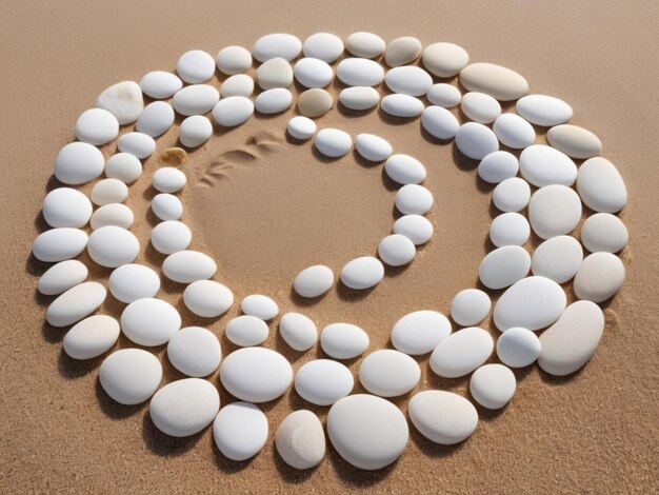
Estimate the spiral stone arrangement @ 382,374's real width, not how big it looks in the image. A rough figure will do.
Approx. 397 mm
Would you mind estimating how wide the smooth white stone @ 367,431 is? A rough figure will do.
Approx. 50 mm
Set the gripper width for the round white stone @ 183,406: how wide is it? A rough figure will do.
Approx. 43 mm
